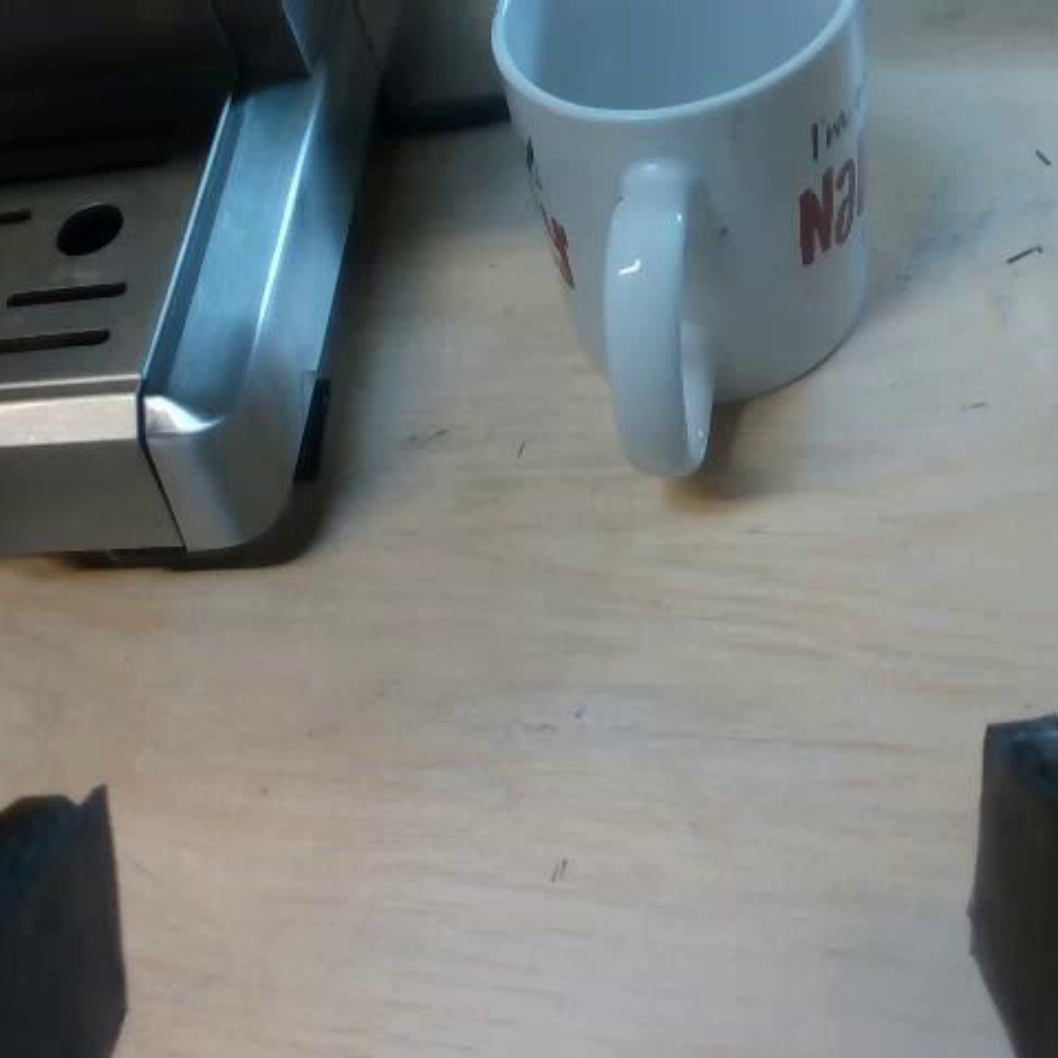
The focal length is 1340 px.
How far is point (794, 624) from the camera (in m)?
0.311
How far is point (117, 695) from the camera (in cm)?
34.5
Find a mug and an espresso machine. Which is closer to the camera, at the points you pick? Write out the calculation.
Mug: pixel (693, 131), depth ≈ 27.6 cm
Espresso machine: pixel (71, 210), depth ≈ 36.7 cm
Comparison: 27.6 < 36.7
Closer to the camera: mug
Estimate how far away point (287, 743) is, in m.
0.325
